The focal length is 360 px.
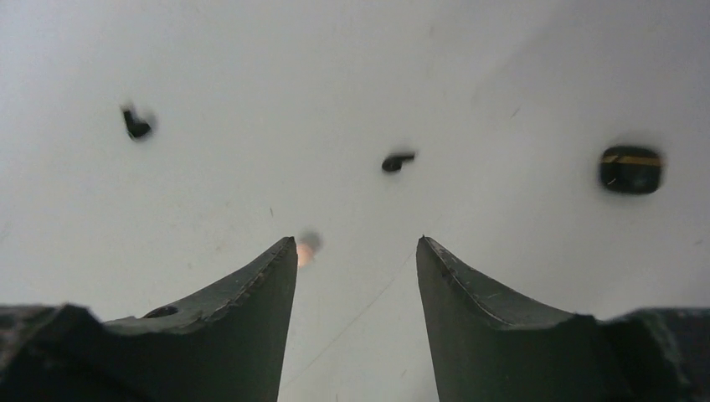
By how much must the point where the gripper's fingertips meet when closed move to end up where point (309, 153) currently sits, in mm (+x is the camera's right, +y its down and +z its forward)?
(-42, -60, 164)

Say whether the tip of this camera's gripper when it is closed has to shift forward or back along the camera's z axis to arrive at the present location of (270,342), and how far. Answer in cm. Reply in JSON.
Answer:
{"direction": "back", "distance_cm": 4.9}

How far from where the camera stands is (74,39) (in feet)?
0.980

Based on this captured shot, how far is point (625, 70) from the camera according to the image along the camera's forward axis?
0.329 meters

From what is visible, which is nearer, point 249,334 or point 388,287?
point 249,334

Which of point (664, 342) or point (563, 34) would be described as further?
point (563, 34)

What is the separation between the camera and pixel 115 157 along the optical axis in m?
0.304

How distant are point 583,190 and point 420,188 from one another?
0.502 feet

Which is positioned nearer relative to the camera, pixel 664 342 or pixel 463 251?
pixel 664 342

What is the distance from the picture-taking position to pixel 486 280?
98 mm

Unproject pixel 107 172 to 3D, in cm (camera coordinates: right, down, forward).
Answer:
(-21.3, -2.6, 30.4)

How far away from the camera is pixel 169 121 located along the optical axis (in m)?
0.306

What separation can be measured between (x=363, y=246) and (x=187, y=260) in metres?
0.153

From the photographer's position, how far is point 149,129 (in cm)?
30.1

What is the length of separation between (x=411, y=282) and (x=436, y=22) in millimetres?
232

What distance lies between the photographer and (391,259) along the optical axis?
12.63 inches

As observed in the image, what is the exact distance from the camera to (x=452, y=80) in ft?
1.048

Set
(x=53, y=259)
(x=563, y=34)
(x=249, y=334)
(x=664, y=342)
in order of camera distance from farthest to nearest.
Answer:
(x=563, y=34), (x=53, y=259), (x=249, y=334), (x=664, y=342)

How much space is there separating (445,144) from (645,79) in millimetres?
199

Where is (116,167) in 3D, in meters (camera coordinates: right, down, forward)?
(-0.205, -0.030, 0.304)

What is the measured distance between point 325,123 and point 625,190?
0.891 ft

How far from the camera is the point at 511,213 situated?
1.070ft

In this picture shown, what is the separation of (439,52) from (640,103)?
0.195 meters

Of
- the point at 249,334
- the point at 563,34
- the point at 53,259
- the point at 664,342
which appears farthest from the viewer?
the point at 563,34

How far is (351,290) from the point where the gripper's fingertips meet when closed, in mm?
181

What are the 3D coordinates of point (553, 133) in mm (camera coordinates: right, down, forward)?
(178, -63, 326)

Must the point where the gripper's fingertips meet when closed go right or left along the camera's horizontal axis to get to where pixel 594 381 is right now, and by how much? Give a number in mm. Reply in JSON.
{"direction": "right", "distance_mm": 29}
